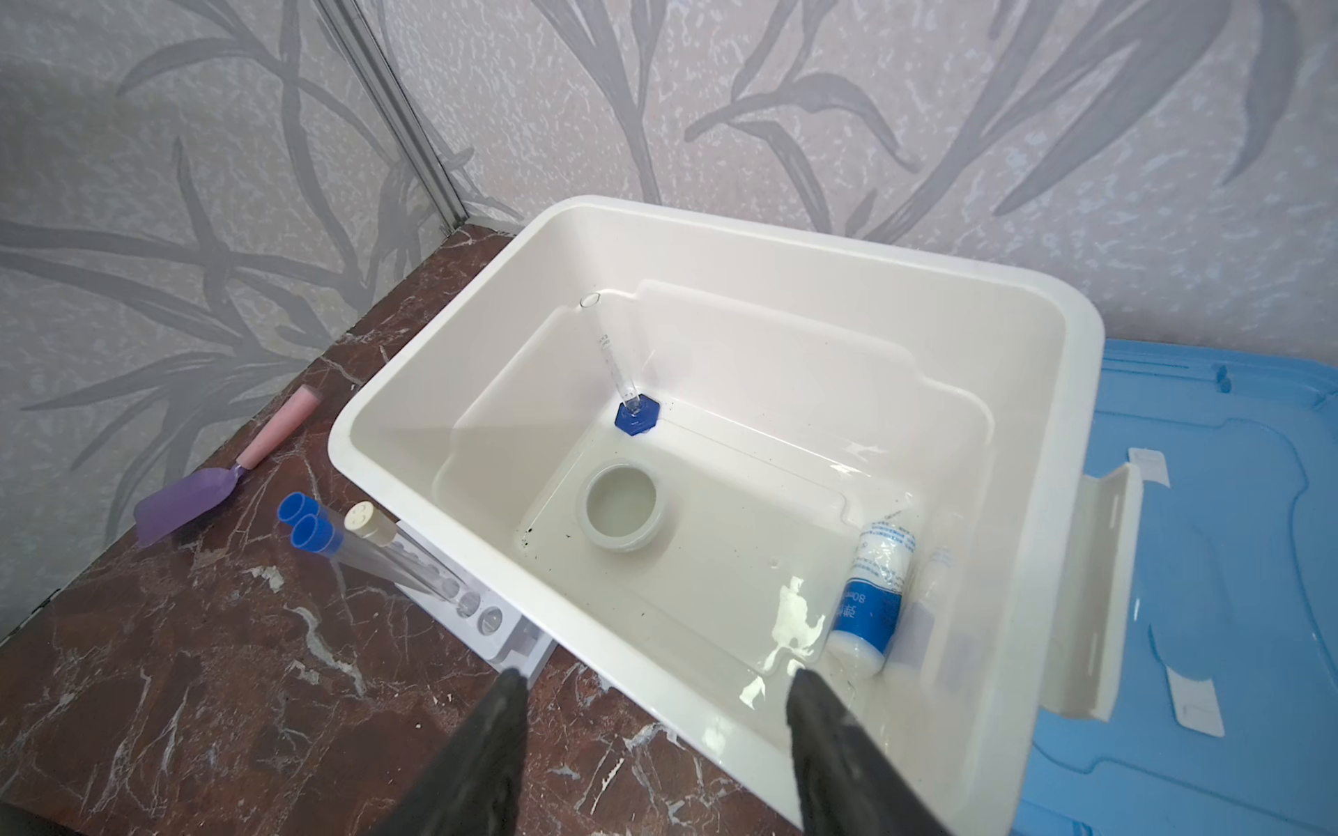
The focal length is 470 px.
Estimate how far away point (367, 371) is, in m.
0.573
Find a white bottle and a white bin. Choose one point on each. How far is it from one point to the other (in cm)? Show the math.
White bottle: pixel (875, 587), depth ≈ 29.0 cm
White bin: pixel (857, 373), depth ≈ 30.3 cm
Gap across the image ≈ 12.5 cm
Depth gap = 30.3 - 29.0 = 1.3 cm
Straight-line distance = √(gap across the image² + depth gap²) = √(12.5² + 1.3²) = 12.6 cm
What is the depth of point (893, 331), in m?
0.270
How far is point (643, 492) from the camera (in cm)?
36.3
